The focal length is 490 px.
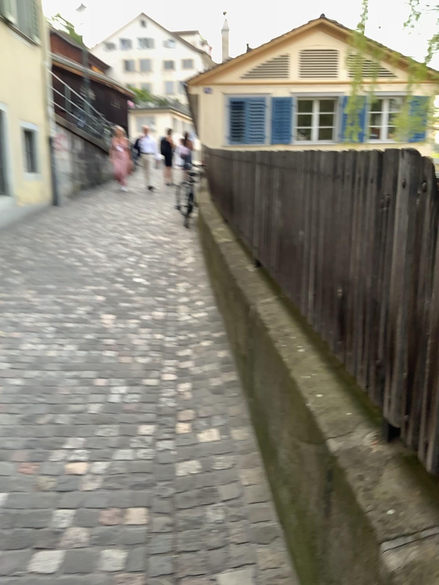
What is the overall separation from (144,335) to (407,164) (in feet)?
9.49

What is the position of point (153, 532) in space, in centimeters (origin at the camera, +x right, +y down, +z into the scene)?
(-25, 90, 183)

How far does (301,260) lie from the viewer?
1742 millimetres

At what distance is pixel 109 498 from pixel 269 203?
146cm

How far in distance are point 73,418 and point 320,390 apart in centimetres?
155

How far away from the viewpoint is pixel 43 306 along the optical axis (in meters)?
4.13

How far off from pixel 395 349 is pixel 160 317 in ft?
10.1

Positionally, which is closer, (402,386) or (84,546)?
(402,386)

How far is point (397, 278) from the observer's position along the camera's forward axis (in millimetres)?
992

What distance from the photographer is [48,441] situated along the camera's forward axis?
7.71 ft

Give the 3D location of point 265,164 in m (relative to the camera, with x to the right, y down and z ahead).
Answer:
(0.21, -0.60, 2.35)

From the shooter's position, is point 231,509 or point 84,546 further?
point 231,509

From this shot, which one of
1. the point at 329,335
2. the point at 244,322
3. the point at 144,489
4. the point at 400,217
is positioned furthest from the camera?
the point at 244,322

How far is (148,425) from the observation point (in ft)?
8.20

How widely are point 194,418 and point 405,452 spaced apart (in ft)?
5.13

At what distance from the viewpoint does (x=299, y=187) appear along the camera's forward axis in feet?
5.73

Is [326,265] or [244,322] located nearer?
[326,265]

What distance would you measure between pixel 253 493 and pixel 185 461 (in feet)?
1.24

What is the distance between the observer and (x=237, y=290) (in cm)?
282

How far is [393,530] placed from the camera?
939mm

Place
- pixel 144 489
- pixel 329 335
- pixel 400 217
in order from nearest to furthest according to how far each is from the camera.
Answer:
pixel 400 217
pixel 329 335
pixel 144 489

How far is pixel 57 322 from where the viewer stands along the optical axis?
3.80m

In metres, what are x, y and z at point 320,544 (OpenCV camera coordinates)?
(0.26, 0.66, 1.28)
